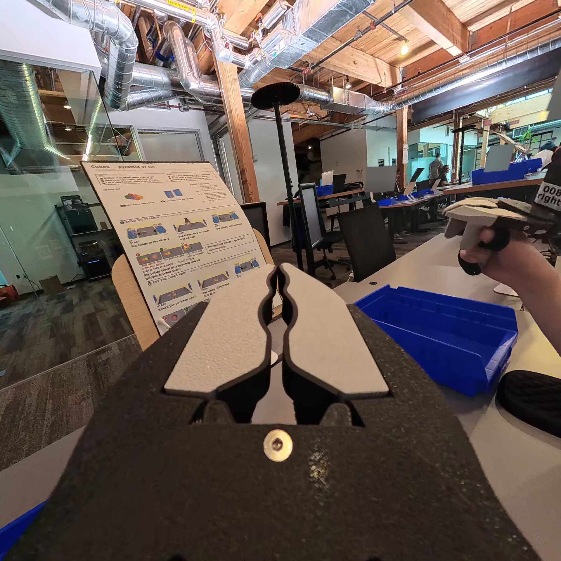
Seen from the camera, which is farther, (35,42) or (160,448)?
(35,42)

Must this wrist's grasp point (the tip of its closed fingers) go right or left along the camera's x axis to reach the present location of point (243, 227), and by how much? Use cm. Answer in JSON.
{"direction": "left", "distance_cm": 9.1}

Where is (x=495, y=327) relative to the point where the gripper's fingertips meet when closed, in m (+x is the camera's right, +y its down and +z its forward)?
(0.480, 0.111, 0.379)

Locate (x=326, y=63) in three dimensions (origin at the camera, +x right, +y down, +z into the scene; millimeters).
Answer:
(752, -3543, 3849)

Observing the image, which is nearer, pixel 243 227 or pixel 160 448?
pixel 160 448

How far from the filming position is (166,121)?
3.53 m

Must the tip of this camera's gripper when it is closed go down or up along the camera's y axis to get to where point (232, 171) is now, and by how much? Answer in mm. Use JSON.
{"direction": "up", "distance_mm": 2241}

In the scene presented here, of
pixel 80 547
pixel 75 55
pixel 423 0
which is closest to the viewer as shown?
pixel 80 547

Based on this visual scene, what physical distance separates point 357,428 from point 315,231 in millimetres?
1195

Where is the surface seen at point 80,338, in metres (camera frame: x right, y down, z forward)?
(-2.305, 0.668, 2.709)

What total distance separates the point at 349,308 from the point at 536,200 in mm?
444

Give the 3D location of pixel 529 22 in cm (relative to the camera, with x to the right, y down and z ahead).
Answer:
(402.3, -416.5, 380.6)

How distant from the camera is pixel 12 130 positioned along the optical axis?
3.77 m

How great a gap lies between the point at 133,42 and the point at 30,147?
424.3cm

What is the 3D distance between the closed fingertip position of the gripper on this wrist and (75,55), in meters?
3.04

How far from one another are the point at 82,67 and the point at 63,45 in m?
0.14

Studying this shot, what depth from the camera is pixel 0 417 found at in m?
1.65

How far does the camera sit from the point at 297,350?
0.08 metres

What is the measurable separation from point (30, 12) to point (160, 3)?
0.94 meters

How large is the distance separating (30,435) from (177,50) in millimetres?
3662

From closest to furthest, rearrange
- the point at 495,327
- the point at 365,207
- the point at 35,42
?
1. the point at 495,327
2. the point at 365,207
3. the point at 35,42

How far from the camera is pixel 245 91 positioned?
10.956 feet

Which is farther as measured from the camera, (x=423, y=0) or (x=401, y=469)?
(x=423, y=0)

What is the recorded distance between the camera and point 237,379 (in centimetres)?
6.7

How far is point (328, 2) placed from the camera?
206.5 centimetres

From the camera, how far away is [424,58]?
4914 millimetres

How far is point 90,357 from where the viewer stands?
2.25 m
